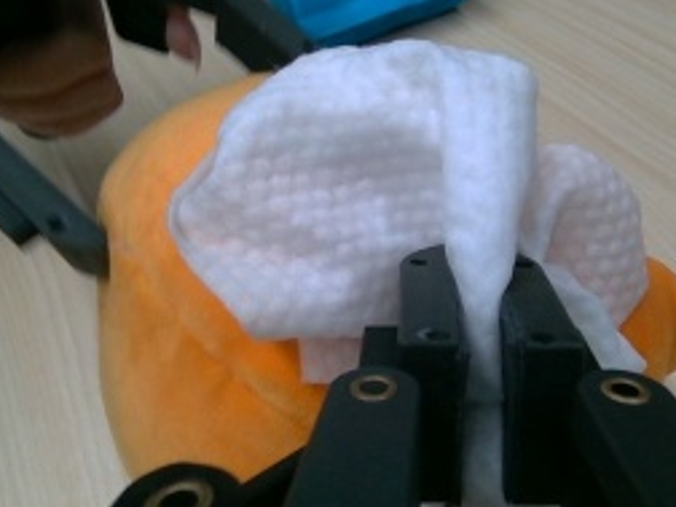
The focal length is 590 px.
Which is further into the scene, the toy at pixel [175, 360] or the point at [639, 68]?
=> the point at [639, 68]
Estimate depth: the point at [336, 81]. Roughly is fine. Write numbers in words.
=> ninety-nine millimetres
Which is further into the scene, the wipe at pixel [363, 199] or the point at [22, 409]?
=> the point at [22, 409]
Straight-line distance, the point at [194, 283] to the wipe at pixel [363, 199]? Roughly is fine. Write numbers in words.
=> thirty-five millimetres
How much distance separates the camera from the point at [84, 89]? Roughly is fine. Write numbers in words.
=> two hundred fifteen millimetres
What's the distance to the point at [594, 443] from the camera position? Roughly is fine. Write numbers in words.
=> sixty millimetres
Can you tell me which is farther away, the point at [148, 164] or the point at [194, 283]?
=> the point at [148, 164]
